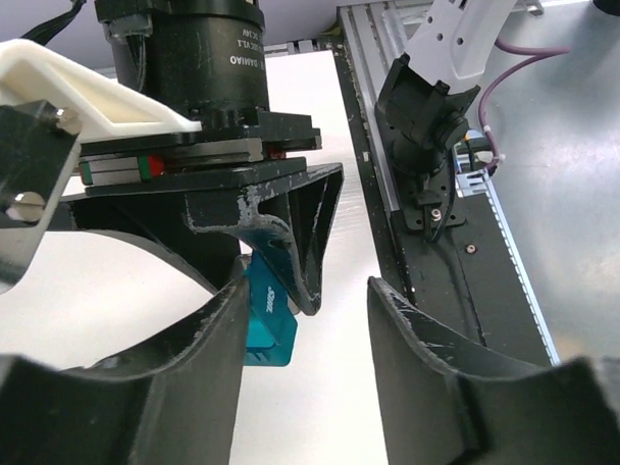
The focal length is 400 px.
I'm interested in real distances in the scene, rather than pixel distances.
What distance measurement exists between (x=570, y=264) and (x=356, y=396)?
0.916ft

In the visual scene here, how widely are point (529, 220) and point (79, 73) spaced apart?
48.5 centimetres

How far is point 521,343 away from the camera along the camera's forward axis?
1.315 feet

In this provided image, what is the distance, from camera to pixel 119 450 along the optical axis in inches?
2.22

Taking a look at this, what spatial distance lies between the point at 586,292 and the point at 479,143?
0.216m

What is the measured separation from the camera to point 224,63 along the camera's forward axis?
141 millimetres

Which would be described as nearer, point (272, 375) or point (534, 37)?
point (272, 375)

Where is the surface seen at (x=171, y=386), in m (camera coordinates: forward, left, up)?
(0.068, 0.024, -0.027)

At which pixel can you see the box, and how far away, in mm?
[268,322], 181 mm

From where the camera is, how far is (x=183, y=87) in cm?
13.9

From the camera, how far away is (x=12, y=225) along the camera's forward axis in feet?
0.259

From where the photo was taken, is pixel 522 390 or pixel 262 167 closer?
pixel 522 390

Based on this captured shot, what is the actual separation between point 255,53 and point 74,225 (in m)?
0.091

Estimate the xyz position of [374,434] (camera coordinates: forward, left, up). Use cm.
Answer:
(37.3, -6.2, -19.3)

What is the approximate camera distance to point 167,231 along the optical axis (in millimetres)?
177

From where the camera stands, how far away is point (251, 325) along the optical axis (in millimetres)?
180

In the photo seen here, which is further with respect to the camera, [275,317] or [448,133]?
[448,133]

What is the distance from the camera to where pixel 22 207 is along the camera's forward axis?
79 mm
